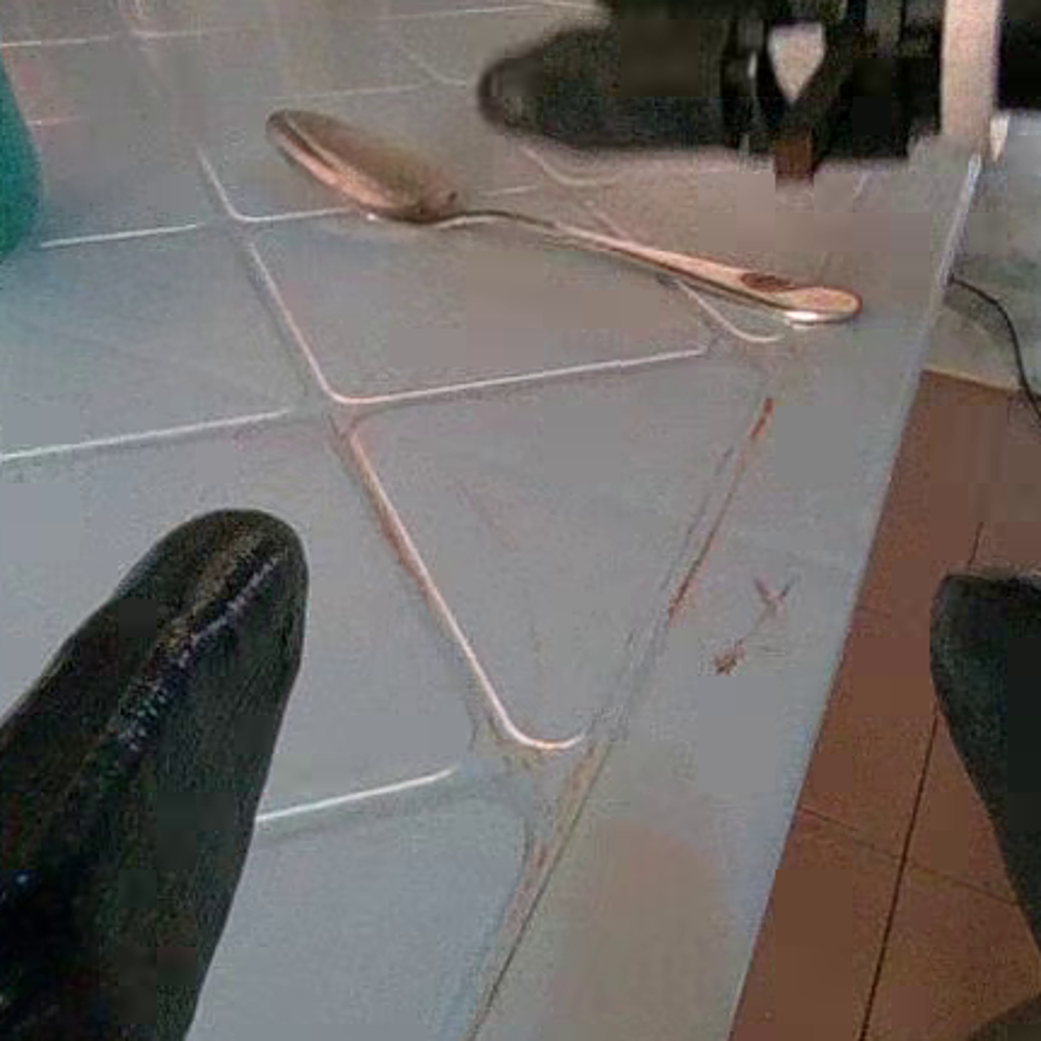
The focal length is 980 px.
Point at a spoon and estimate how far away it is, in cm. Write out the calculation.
Position in the image: (358, 165)
Edges: (268, 137), (820, 323)
Span in the image = √((820 − 268)² + (323 − 137)²) = 582 px
Real span ≈ 18.1 cm
Distance from the camera = focal length × real span ÷ span in the image = 980 × 18.1 ÷ 582 = 30.5 cm
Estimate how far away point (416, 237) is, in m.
0.306
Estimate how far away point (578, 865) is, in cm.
15.3
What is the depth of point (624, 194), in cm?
32.9
